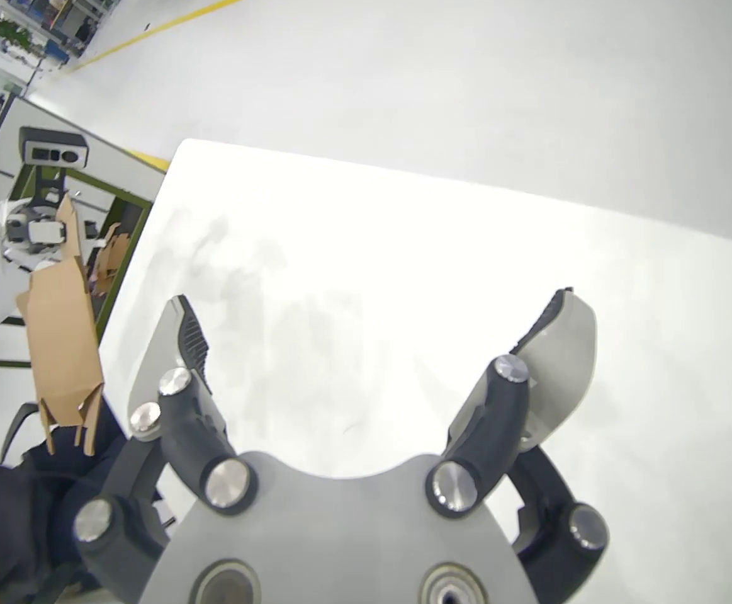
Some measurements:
Operator: What's the depth to the spot at pixel <123, 366>?
A) 98.2 cm
B) 160.5 cm
C) 60.1 cm
Robot: C
Operator: How far are the spot at pixel <666, 252> and the spot at pixel <123, 366> from each other?
A) 156.6 cm
B) 85.5 cm
Robot: B
Operator: For my depth test, please say which of the spot at pixel <435, 235> and the spot at pixel <160, 361> is the farther object.
A) the spot at pixel <160, 361>
B) the spot at pixel <435, 235>
Robot: B
Operator: Determine whether the spot at pixel <611, 548> or the spot at pixel <337, 1> is closer to the camera.
A) the spot at pixel <611, 548>
B) the spot at pixel <337, 1>
Robot: A
Operator: depth of the spot at pixel <666, 252>
A) 32.5 cm
B) 22.5 cm
Robot: B
Operator: need distance the spot at pixel <611, 548> to the spot at pixel <337, 1>
A) 216.5 cm
B) 395.0 cm
Robot: A
Operator: From where this photo was taken, how far away is the spot at pixel <65, 354>?
A) 24.8 cm
B) 106.3 cm
C) 51.4 cm
Robot: A
Operator: The spot at pixel <65, 354> and the spot at pixel <435, 235>: distance?
A) 12.1 cm
B) 21.2 cm
C) 37.1 cm
Robot: C
